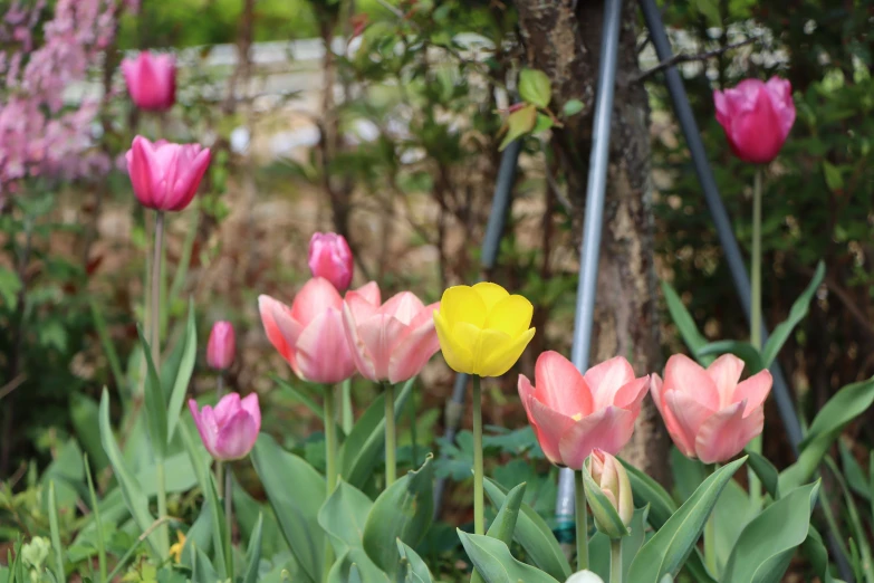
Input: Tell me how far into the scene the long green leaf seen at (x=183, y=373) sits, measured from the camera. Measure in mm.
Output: 1177
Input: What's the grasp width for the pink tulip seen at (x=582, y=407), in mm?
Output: 76
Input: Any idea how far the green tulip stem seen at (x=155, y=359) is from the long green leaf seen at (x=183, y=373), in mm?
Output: 28
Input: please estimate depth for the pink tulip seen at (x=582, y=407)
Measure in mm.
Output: 926
